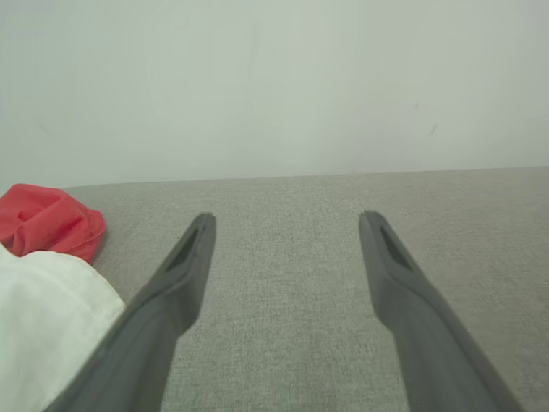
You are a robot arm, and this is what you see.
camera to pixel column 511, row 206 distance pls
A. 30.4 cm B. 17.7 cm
A
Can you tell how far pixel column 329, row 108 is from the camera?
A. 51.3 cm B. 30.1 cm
A
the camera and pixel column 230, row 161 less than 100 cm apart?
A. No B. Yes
B
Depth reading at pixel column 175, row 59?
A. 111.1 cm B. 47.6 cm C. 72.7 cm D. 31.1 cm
B
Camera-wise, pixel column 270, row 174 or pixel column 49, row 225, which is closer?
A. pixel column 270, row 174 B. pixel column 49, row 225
B
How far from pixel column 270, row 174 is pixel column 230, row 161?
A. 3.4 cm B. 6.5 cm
B
